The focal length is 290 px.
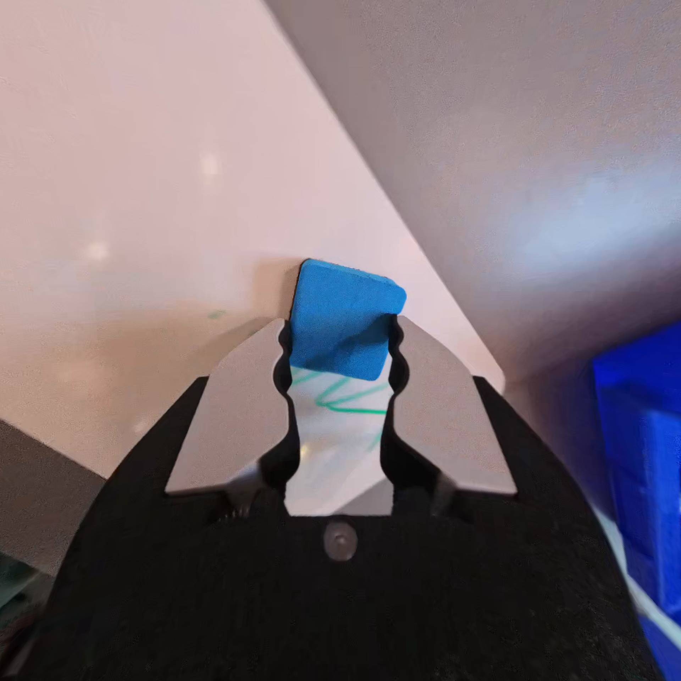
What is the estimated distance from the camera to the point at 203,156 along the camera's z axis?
0.399ft

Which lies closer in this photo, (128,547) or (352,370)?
(128,547)

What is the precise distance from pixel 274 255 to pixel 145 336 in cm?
8.0

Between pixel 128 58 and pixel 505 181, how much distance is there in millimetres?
164

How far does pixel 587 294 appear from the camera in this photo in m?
0.16

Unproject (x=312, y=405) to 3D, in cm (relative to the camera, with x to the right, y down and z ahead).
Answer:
(-1.7, 3.9, 17.3)

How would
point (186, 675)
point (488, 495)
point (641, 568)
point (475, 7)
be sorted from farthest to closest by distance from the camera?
point (641, 568) > point (475, 7) > point (488, 495) > point (186, 675)

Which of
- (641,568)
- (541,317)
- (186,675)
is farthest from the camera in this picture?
(641,568)

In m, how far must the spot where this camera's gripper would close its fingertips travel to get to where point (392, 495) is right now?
0.14

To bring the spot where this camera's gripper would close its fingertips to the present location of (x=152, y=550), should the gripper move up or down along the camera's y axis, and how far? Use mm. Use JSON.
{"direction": "down", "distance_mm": 46}

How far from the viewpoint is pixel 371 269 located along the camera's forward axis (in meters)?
0.15

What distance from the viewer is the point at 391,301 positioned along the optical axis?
0.13 m

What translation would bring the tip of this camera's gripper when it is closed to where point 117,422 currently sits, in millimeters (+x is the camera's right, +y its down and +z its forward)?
(-129, 56, 22)

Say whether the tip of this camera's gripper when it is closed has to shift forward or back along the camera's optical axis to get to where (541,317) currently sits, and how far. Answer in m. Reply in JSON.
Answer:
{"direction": "forward", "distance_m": 0.020}

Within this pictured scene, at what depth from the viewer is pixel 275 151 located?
0.12 metres

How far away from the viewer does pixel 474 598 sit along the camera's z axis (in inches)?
1.69

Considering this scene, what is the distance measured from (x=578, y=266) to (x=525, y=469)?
0.14 m

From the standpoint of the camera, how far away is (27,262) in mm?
131

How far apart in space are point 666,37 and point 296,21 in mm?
155

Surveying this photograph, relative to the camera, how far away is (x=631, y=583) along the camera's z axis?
287 millimetres

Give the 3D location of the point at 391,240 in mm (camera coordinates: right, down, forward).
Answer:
(25, -49, 141)

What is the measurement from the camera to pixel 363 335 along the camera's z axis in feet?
0.44

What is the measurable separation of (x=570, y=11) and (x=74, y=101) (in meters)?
0.20

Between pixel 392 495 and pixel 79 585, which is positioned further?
pixel 392 495

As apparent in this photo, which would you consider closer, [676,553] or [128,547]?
[128,547]

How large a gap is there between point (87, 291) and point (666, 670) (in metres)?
0.68

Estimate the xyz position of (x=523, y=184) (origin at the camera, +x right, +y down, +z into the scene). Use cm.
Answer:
(8.8, -7.5, 13.7)
